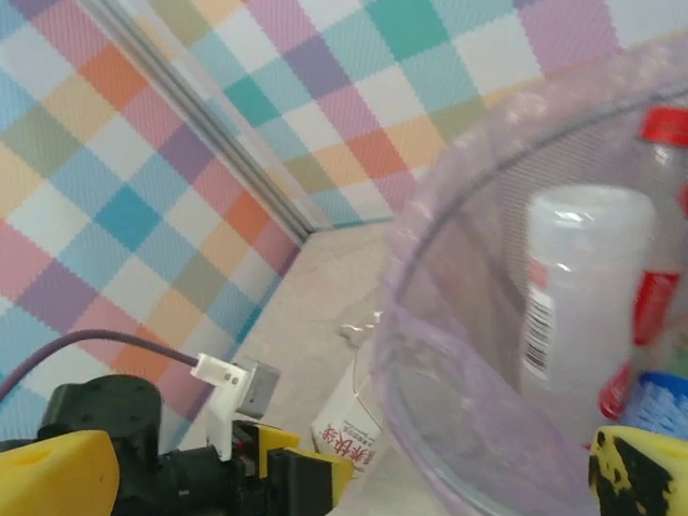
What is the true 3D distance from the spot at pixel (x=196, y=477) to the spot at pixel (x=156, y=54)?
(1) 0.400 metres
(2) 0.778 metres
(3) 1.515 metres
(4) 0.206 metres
(2) 0.778 metres
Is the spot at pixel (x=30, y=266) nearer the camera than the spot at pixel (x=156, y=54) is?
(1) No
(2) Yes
(2) Yes
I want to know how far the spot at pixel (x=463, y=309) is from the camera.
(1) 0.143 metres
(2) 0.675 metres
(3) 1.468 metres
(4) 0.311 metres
(4) 0.311 metres
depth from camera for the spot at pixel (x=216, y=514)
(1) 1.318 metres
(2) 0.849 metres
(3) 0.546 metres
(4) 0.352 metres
(4) 0.352 metres
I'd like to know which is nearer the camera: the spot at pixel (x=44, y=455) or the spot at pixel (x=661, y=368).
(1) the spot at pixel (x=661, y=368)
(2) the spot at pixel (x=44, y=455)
(2) the spot at pixel (x=44, y=455)
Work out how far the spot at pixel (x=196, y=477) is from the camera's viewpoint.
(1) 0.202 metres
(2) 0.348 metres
(2) 0.348 metres
